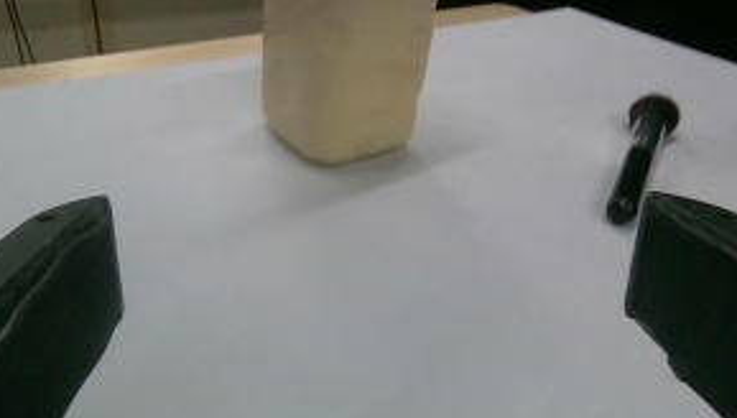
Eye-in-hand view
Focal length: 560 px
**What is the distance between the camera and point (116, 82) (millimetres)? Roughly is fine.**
388 mm

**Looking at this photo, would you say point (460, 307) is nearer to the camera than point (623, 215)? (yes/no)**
yes

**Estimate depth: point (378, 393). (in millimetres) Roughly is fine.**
210 mm

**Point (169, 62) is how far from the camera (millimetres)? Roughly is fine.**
486 mm

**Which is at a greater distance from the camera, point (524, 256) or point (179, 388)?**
point (524, 256)

